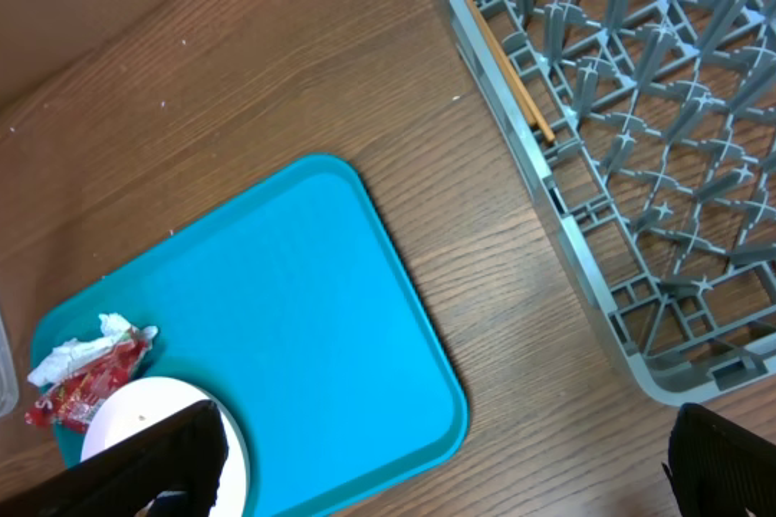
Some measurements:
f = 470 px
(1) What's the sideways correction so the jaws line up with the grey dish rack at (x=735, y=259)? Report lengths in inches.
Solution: right by 8.7 in
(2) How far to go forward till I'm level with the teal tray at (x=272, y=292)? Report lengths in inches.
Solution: 12.8 in
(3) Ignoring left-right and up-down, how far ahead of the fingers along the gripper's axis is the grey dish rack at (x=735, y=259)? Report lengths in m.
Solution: 0.253 m
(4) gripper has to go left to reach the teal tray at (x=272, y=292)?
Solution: yes
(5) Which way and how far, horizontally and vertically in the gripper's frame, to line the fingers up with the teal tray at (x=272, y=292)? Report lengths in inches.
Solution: left by 6.7 in; down by 5.8 in
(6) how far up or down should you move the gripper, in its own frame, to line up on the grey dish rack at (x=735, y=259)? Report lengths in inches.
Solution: down by 3.1 in
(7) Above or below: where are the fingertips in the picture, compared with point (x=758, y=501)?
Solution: above
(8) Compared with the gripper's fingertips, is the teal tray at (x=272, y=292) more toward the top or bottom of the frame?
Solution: top
